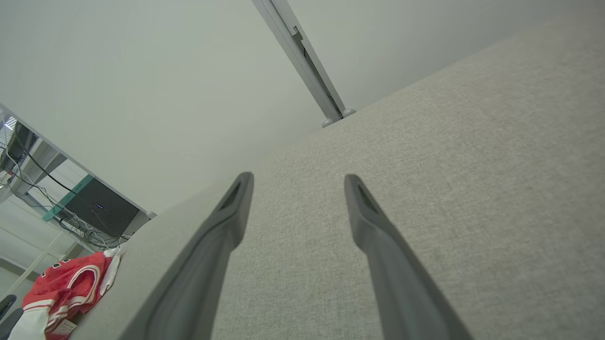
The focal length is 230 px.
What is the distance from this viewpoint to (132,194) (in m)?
1.035

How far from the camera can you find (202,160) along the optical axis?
2.787 feet

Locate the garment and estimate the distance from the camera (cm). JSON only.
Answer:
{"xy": [66, 288], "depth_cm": 40.0}

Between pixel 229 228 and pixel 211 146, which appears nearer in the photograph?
pixel 229 228

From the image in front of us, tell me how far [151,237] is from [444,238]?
0.559 meters

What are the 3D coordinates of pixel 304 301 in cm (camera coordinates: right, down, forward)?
(0.2, 10.9, 18.7)

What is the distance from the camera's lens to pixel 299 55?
0.595 metres

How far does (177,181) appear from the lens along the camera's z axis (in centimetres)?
94.1

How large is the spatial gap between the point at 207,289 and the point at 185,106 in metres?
0.773

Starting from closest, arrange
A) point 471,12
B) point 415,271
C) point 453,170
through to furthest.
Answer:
point 415,271, point 453,170, point 471,12

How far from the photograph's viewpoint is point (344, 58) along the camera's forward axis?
1.938ft

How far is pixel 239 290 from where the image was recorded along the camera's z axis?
0.233m

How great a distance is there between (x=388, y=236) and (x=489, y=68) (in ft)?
1.038

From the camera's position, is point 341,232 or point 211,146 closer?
point 341,232

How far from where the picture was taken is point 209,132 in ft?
2.520

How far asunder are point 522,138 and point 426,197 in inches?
3.52

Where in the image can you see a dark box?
(102, 212)

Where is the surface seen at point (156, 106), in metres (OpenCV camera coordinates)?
(-0.466, -0.196, 0.730)

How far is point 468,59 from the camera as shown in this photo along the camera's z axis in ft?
1.034
